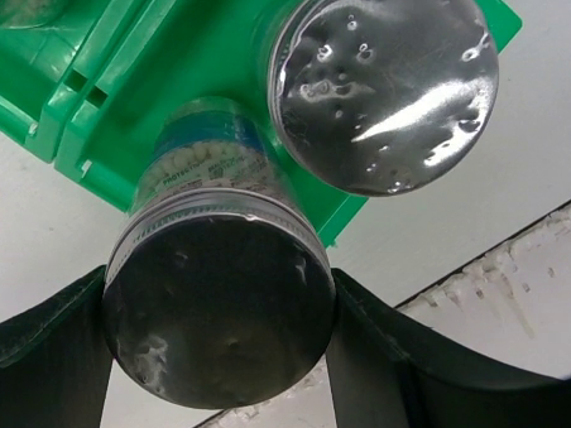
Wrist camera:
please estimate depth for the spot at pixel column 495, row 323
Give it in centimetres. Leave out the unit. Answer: 34.1
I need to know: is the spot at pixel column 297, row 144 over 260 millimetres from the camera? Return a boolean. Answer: false
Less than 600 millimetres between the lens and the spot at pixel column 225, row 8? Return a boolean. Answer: true
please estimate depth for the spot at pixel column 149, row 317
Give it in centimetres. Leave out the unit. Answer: 11.1
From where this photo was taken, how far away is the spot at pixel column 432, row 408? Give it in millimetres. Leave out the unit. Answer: 63
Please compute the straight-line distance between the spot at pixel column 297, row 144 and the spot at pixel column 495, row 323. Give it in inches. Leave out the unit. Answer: 10.6
